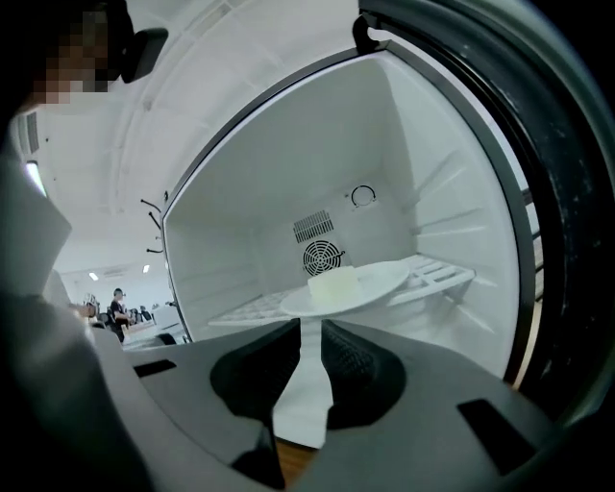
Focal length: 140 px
Seen from the camera, the fan vent at (323, 258) lies at a depth of 325 millimetres.
The estimated distance from the surface at (269, 222) to the fan vent at (323, 258) is 172 millimetres.
In this photo, of the surface at (338, 364) and the surface at (245, 231), the more distant one is the surface at (245, 231).
Measured from the camera, the surface at (307, 223) is 341 millimetres away.
Going straight from the surface at (397, 234) to the surface at (425, 314) covers 197 millimetres.
Of the surface at (269, 222) and the surface at (289, 176), the one farther from the camera is the surface at (269, 222).
